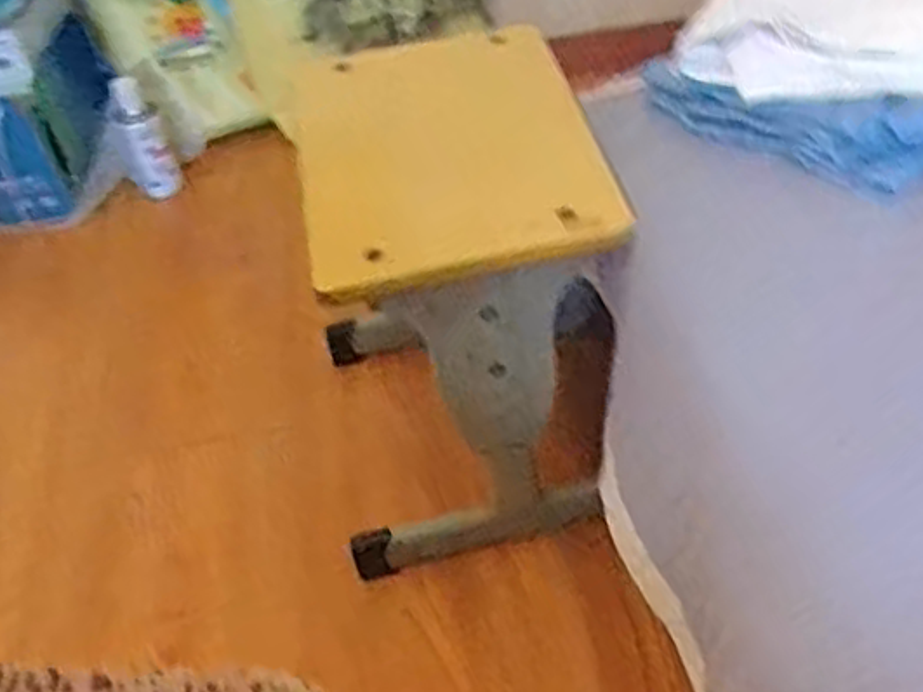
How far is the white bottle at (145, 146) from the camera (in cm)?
140.9
